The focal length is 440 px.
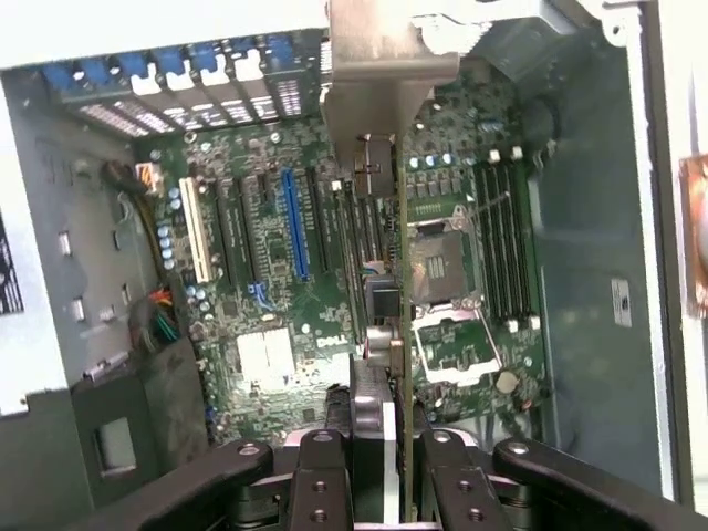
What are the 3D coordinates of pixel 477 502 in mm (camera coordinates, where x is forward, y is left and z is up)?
(78, -22, -42)

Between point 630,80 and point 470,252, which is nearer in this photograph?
point 630,80

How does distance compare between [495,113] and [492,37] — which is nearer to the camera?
[492,37]

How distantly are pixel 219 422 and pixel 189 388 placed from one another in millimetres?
70

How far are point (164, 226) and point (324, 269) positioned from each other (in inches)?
5.50

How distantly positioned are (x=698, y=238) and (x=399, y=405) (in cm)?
44.2

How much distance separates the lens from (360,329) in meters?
0.38

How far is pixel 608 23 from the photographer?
231 mm

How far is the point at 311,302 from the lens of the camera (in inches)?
14.96

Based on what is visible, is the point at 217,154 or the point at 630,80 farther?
the point at 217,154

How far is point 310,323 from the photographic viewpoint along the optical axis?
382 millimetres

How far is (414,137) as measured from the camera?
37.4cm

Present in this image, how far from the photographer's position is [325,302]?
381mm

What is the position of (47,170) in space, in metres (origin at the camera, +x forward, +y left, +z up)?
(0.240, 0.171, 0.056)

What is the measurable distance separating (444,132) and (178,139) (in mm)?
225

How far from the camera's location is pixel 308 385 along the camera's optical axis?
0.39m

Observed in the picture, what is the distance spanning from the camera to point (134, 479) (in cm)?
25.4

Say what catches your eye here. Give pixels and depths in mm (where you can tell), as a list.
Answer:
- card [381,309]
- square processor socket [443,260]: 384 mm
